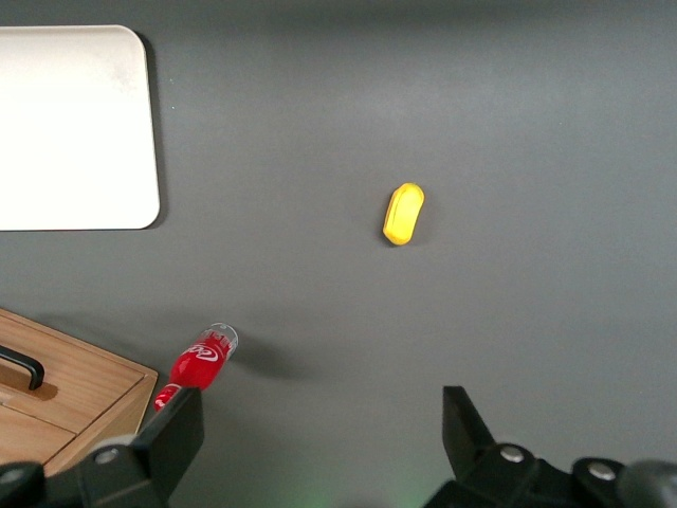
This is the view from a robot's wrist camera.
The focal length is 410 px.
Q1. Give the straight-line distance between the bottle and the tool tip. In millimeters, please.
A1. roughly 394 mm

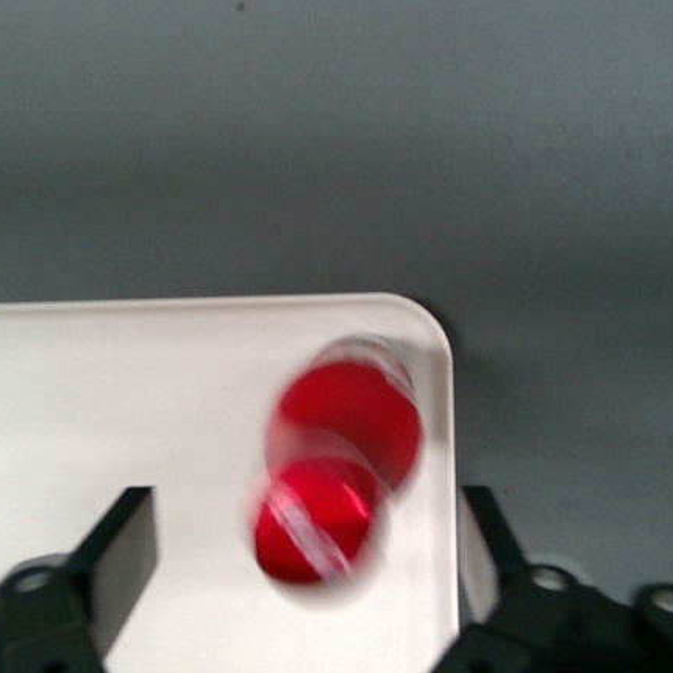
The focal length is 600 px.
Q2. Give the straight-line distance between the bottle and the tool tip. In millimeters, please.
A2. roughly 30 mm

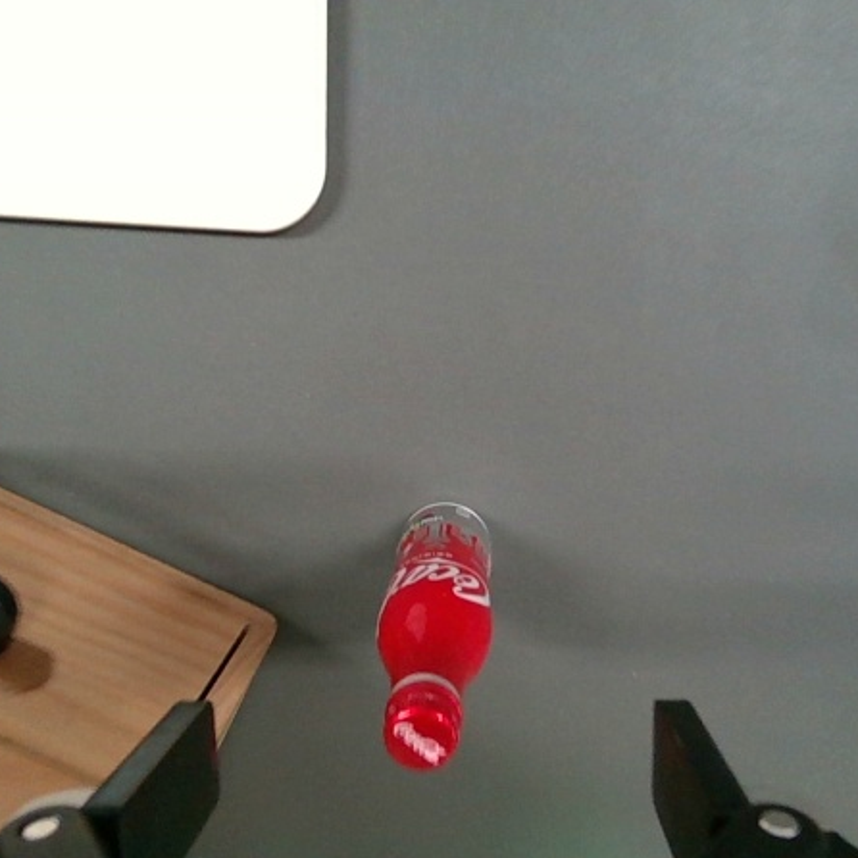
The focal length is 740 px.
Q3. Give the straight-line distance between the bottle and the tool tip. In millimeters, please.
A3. roughly 153 mm

